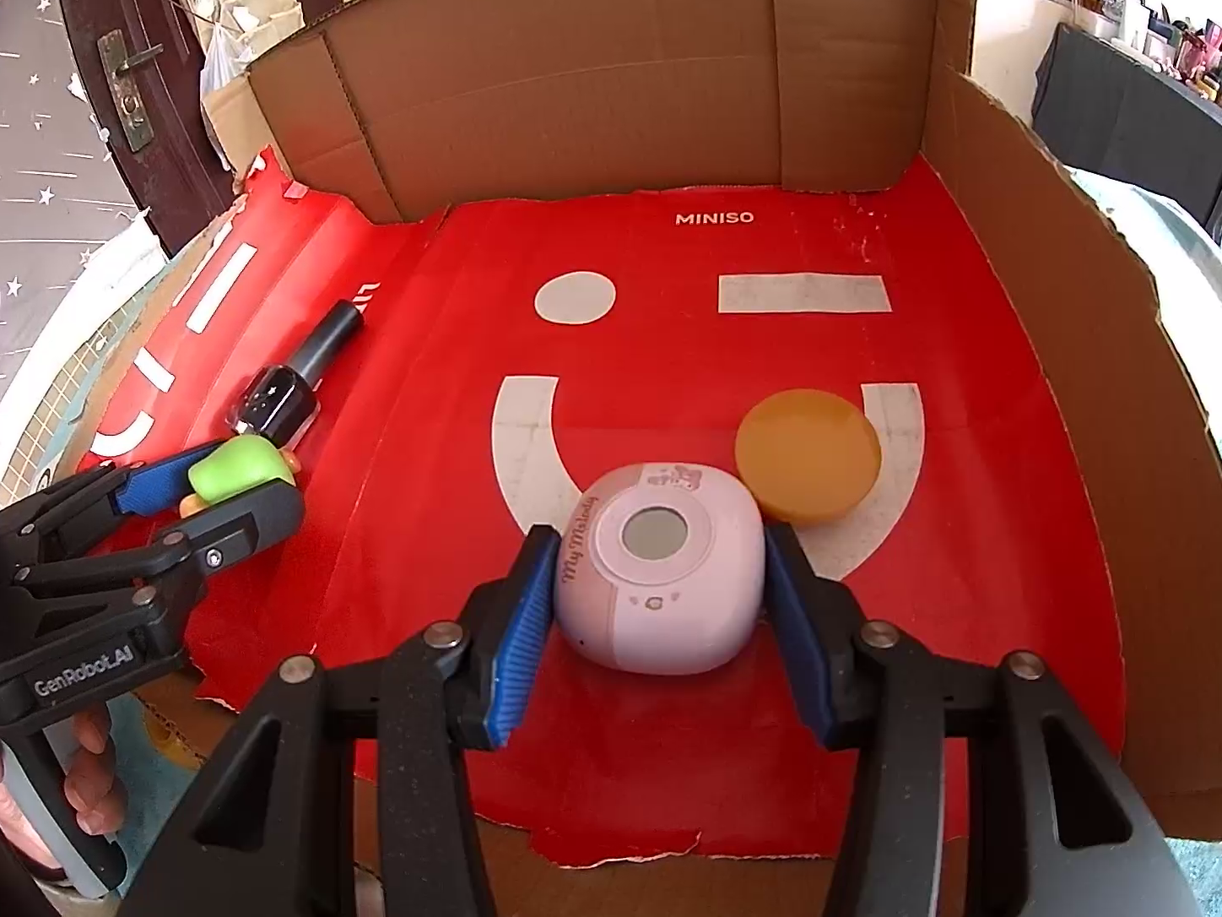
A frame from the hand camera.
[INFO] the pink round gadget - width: 4 centimetres.
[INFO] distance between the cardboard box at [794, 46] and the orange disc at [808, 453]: 17 centimetres.
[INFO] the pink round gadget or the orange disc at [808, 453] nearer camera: The pink round gadget.
